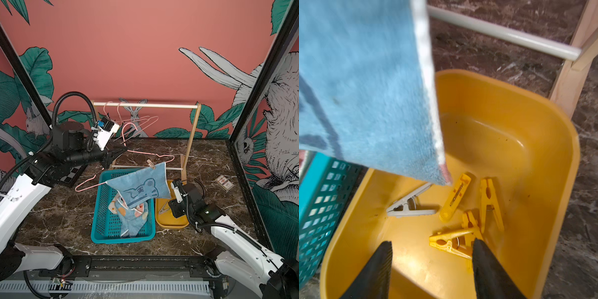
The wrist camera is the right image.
how much do we translate the arm in the plane at right angles to the fingers to target the mustard-yellow tray at (516, 124)
Give it in inches. Tell me briefly. -> About 3.8in right and 1.2in up.
What is the projected distance from the fingertips to the mustard-yellow tray at (516, 124) along the approach direction (inches)? Tell me briefly. -> 4.7in or so.
